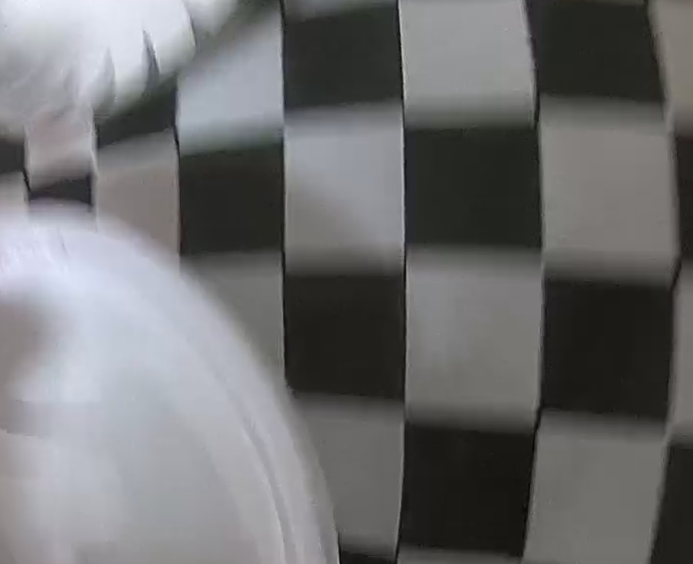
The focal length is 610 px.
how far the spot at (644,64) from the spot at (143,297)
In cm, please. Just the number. 16.1
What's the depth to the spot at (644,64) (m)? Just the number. 0.161
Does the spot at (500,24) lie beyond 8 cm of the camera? Yes.
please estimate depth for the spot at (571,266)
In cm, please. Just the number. 16.7
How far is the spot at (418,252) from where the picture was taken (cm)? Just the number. 18.1
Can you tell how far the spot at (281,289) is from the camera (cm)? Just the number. 19.4
